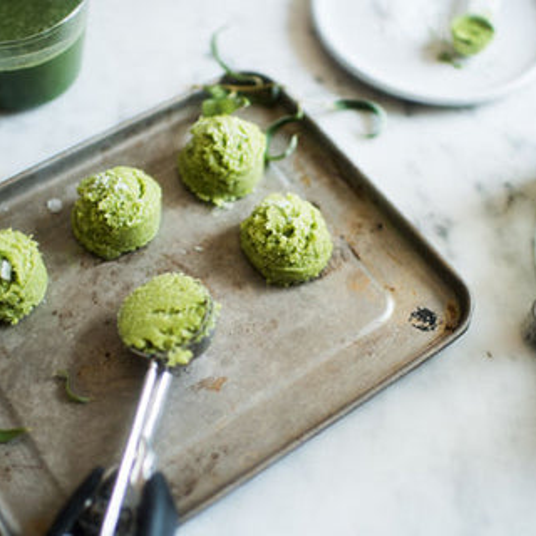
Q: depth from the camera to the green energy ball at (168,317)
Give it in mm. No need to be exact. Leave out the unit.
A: 541
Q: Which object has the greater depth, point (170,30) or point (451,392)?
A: point (170,30)
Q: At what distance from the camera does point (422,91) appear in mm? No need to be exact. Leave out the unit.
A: 648
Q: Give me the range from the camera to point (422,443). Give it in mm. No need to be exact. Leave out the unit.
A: 556
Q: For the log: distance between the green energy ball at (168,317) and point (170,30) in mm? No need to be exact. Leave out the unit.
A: 222
